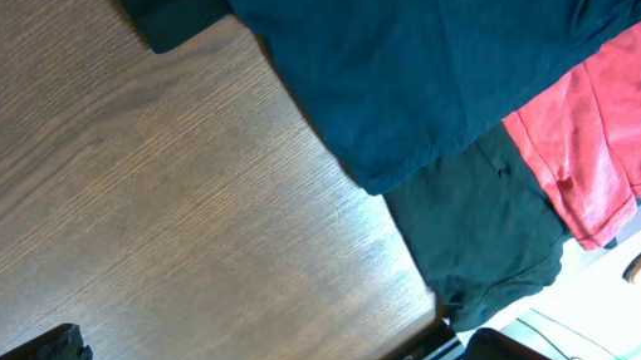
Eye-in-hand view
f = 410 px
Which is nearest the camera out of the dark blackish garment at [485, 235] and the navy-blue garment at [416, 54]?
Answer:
the navy-blue garment
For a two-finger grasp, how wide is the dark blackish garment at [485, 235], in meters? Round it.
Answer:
about 0.12 m
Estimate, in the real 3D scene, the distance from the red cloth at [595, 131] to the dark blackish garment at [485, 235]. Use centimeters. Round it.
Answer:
about 11 cm
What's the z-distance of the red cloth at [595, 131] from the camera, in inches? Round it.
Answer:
about 12 in
